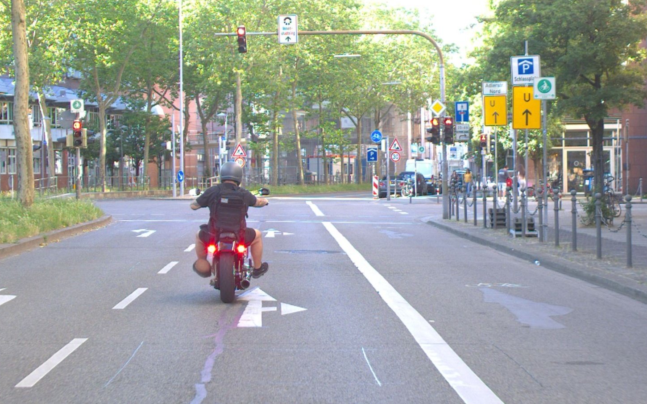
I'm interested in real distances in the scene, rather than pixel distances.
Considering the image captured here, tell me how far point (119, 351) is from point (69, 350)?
1.43 ft

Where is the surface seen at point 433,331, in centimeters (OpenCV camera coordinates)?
(109, 127, 1508)

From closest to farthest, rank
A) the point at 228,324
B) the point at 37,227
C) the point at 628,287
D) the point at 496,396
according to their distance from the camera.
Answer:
the point at 496,396 < the point at 228,324 < the point at 628,287 < the point at 37,227

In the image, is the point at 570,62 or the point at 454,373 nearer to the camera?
the point at 454,373

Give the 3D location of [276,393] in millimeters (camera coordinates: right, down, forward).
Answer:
(-331, 1347, 10800)

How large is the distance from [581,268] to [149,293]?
739 cm

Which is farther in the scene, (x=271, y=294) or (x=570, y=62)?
(x=570, y=62)

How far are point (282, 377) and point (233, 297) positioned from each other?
5197mm

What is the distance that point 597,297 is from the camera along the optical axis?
19328 millimetres

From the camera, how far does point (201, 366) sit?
12378mm

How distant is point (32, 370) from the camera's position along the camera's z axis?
12.0 m

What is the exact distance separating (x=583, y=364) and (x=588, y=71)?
78.6ft

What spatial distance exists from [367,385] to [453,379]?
76 centimetres

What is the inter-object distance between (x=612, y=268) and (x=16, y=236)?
497 inches

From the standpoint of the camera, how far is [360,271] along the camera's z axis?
2460cm

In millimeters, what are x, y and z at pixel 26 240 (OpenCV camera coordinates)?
(-5790, 744, 29855)

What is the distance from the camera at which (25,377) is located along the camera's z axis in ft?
37.9

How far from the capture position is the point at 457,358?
42.1 feet

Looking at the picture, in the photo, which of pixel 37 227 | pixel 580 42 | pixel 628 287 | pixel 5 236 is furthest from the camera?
pixel 580 42

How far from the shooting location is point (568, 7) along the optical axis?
36647 millimetres

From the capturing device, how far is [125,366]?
479 inches

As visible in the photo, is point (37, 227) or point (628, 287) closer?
point (628, 287)

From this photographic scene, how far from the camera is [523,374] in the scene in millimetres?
11829
